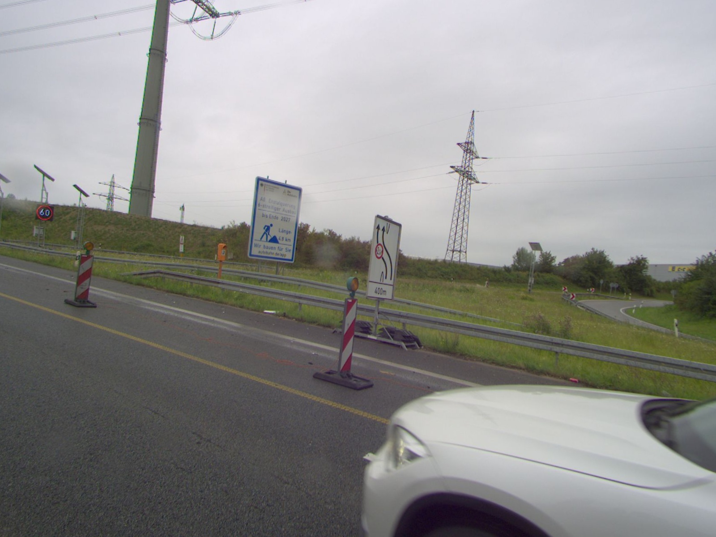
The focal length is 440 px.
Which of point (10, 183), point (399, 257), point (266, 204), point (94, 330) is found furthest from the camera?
point (10, 183)

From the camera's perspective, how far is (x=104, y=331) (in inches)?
307

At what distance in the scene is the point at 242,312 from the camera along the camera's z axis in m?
13.7

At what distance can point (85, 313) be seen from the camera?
391 inches

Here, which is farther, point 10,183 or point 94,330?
point 10,183

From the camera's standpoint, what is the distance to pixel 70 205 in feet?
228

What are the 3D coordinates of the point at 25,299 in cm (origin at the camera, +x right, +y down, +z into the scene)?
(-776, 70, 1053)

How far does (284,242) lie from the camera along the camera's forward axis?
25.1 m

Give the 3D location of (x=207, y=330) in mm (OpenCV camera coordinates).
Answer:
(-3160, 1272, 9360)

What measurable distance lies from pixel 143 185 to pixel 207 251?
27495 mm

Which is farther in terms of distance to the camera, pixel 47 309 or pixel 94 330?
pixel 47 309

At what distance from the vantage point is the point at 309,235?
6716 centimetres

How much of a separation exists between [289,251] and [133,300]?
12.7 m

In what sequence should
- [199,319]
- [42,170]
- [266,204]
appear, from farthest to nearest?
[42,170], [266,204], [199,319]

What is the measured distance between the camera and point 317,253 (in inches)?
2538

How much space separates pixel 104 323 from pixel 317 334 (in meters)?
4.59

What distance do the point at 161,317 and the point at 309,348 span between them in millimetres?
4079

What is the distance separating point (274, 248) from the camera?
2465 centimetres

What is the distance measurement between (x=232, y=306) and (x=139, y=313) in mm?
4565

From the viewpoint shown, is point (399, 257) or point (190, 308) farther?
point (190, 308)

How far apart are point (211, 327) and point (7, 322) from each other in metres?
3.50

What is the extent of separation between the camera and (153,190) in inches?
3184

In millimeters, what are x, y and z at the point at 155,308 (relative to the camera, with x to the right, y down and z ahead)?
(-5358, 1033, 11790)
